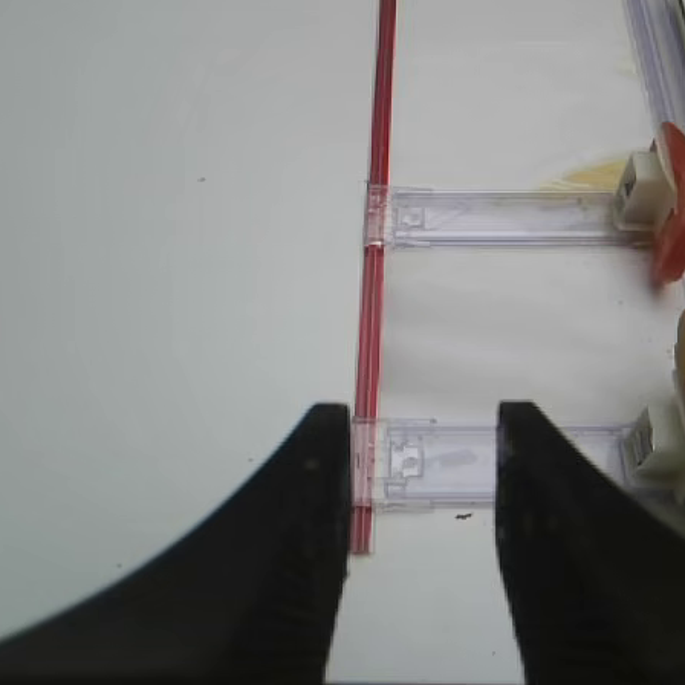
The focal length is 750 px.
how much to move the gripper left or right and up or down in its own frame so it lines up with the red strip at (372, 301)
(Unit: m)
left 0.022 m; down 0.077 m

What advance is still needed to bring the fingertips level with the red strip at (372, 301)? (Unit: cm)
approx. 24.5 cm

